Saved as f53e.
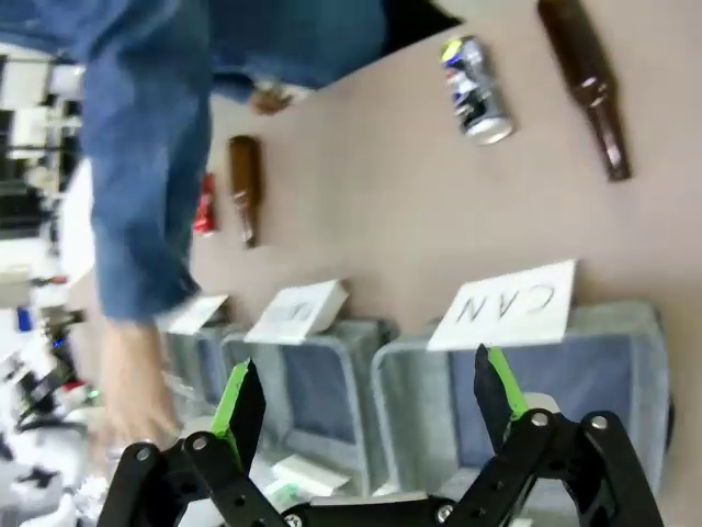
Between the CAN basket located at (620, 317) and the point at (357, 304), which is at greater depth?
the point at (357, 304)
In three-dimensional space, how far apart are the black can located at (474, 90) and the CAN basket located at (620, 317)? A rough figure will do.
roughly 0.26 m
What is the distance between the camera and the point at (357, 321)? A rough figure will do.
roughly 0.55 m
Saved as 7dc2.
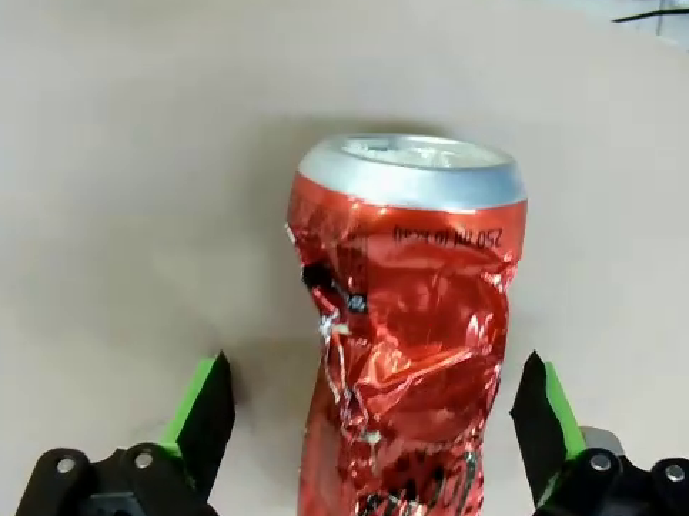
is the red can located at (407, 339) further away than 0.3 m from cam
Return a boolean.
false
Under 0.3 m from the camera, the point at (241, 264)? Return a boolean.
true
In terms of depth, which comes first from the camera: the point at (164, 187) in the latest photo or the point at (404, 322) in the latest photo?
the point at (404, 322) in the latest photo
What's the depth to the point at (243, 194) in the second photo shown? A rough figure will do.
roughly 0.13 m
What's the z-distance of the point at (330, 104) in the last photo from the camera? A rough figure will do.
roughly 0.13 m
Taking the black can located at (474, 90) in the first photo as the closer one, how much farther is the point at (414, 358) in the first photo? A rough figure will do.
roughly 0.08 m
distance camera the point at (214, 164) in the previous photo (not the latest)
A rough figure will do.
roughly 0.79 m
